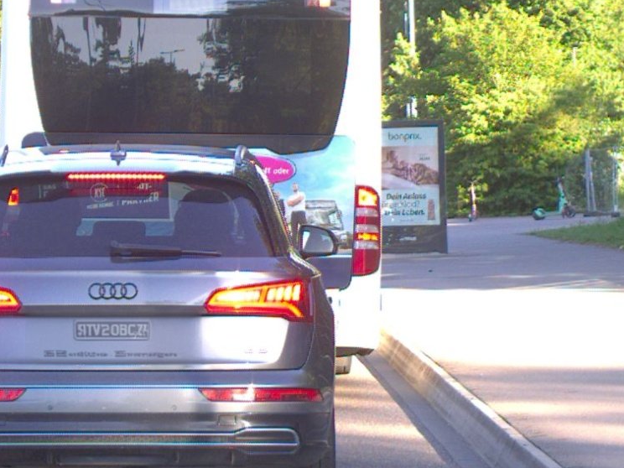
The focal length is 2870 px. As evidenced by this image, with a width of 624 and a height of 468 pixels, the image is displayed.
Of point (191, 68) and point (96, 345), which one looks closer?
point (96, 345)

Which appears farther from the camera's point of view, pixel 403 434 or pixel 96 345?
pixel 403 434

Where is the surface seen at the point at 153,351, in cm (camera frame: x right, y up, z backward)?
(-64, -47, -1163)

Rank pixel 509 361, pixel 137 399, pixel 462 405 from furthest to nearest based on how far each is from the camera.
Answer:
pixel 509 361 → pixel 462 405 → pixel 137 399

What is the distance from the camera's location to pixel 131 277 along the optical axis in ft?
38.1

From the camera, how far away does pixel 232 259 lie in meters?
11.8

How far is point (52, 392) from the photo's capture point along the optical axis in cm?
1151

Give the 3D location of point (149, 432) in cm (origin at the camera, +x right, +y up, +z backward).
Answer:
(-65, -79, -1154)

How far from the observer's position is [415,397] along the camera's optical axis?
19.5 meters

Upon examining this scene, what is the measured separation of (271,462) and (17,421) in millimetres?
1037

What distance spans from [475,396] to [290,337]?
657cm

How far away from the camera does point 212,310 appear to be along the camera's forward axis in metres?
11.7

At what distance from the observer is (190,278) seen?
11.7m

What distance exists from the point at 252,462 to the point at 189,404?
36cm

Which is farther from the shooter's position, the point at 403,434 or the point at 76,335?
the point at 403,434

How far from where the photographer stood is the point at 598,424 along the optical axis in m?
15.4

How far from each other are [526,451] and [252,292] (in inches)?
140

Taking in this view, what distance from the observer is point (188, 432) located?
37.8ft

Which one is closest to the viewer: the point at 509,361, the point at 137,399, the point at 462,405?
the point at 137,399

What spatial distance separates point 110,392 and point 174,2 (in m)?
7.38

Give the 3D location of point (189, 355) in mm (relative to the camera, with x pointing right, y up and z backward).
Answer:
(-493, -484, -11559)

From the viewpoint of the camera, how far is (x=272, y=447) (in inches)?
457

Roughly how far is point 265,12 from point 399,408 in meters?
2.71
